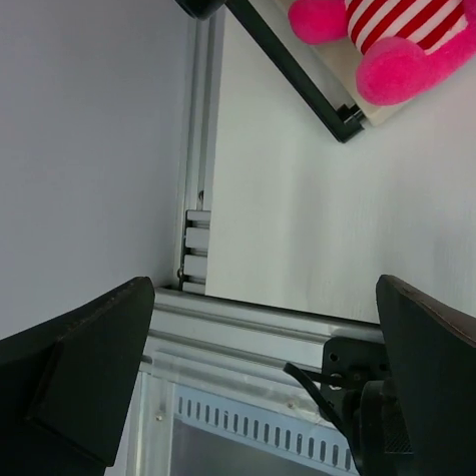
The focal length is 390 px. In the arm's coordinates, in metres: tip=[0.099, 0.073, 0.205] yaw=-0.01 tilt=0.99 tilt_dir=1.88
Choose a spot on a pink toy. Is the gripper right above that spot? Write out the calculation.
Pink toy: pixel (414, 39)
Where the gripper would land: (368, 269)
Gap right in the picture ≈ 0.049 m
Gap up in the picture ≈ 0.138 m
Picture right, in the arm's axes = (cos(yaw), sin(yaw)) = (cos(-0.01), sin(-0.01)) = (1.000, -0.010)
Picture up, in the arm's axes = (-sin(yaw), cos(yaw)) = (0.010, 1.000)
Move = gap right · picture right + gap up · picture up = 0.049 · (1.000, -0.010) + 0.138 · (0.010, 1.000) = (0.050, 0.138) m
New position = tip + move = (0.099, 0.073) + (0.050, 0.138) = (0.149, 0.211) m
Length of the move = √(0.050² + 0.138²) = 0.147 m
Lined up (within 0.02 m)? 0.147 ≥ 0.02, so no
